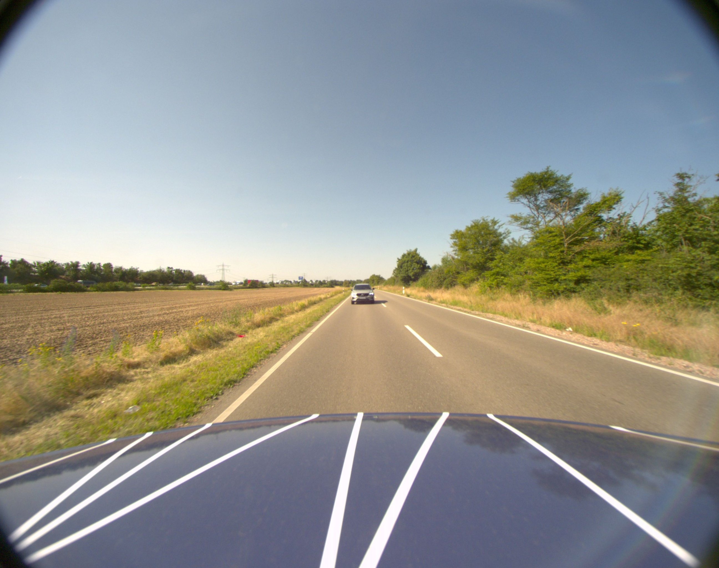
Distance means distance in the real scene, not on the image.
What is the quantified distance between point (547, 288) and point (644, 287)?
11.8 feet

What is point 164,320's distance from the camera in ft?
46.2

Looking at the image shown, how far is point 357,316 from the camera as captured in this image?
1320 cm

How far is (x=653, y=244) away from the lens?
408 inches

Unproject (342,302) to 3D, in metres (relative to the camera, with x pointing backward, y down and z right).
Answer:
(-23.70, 1.48, -1.72)

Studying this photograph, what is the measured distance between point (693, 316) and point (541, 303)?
16.3 ft

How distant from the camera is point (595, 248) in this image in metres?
10.1

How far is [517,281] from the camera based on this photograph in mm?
14857

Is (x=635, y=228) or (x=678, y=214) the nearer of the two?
(x=678, y=214)

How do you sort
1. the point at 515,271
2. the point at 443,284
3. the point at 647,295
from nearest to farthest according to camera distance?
the point at 647,295 < the point at 515,271 < the point at 443,284

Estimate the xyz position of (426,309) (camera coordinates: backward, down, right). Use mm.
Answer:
(-15213, 1397, 3952)

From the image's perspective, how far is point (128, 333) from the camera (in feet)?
34.8

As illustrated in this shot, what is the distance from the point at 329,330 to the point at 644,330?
9.09 meters

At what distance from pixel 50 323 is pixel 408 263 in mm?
42670

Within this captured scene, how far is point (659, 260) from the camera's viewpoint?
8994 millimetres

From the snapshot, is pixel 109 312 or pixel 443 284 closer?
pixel 109 312

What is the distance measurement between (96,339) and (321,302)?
15.7 m

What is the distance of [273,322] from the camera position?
11714 millimetres

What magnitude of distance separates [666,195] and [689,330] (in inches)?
224

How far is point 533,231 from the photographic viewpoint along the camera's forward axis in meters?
13.1

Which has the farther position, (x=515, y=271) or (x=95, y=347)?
(x=515, y=271)

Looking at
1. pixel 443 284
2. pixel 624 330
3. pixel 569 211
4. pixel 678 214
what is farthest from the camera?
pixel 443 284

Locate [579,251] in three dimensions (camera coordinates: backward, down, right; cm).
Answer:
(-1106, -156, 960)
